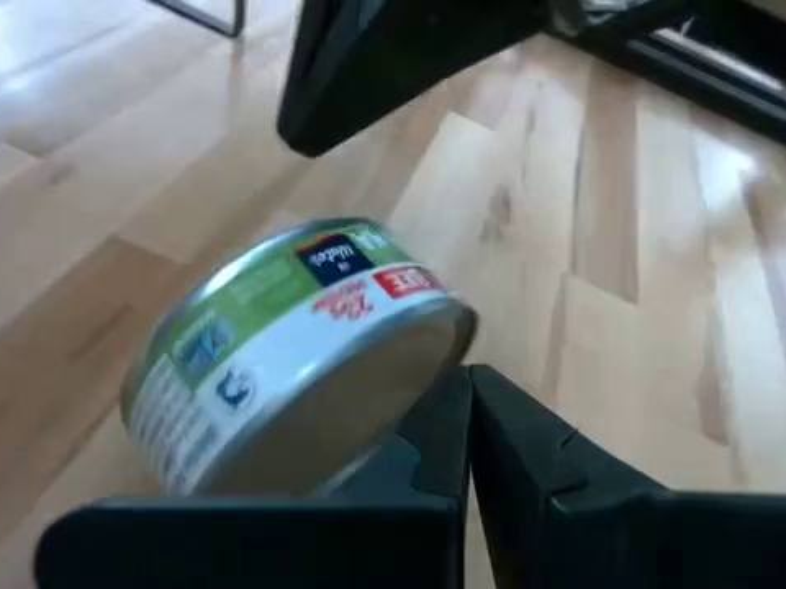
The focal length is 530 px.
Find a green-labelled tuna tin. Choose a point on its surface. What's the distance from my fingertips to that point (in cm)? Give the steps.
Where the fingertips would meet: pixel (473, 391), depth ≈ 11.0 cm
Green-labelled tuna tin: pixel (292, 359), depth ≈ 9.5 cm
Forward = object depth - fingertip depth = 9.5 - 11.0 = -1.5 cm
Right of the fingertips ≈ -3.4 cm
Down from the fingertips ≈ -0.8 cm
Distance = √(forward² + right² + down²) = √((-1.5)² + (-3.4)² + (-0.8)²) = 3.8 cm
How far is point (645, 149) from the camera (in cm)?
38.6
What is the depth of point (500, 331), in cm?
22.8
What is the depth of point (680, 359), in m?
0.253
